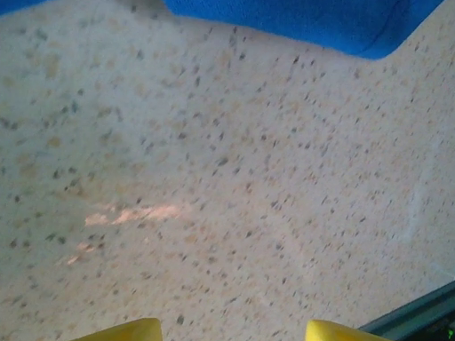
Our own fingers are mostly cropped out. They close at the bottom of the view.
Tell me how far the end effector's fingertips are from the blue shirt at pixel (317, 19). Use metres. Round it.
0.11 m
